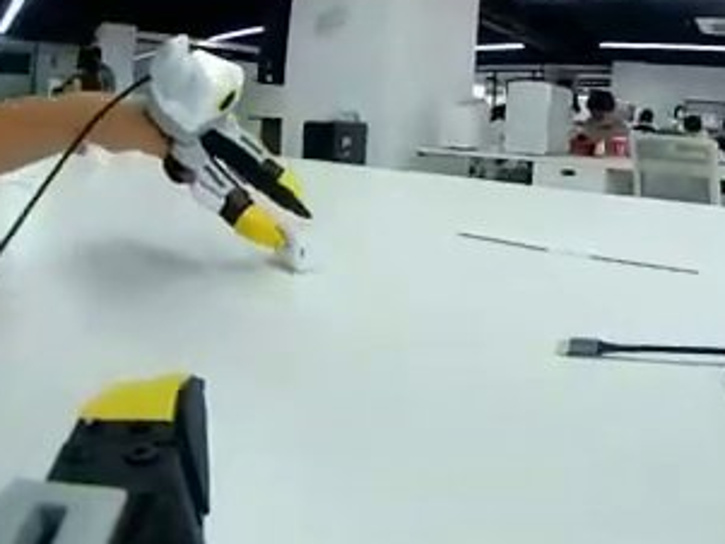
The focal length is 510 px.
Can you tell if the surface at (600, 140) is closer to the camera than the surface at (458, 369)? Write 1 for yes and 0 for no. 0
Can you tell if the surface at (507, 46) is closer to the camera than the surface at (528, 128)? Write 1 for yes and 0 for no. 0
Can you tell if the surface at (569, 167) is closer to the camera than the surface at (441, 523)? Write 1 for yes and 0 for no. 0
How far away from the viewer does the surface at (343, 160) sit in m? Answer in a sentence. The depth of the surface at (343, 160) is 3.12 meters.
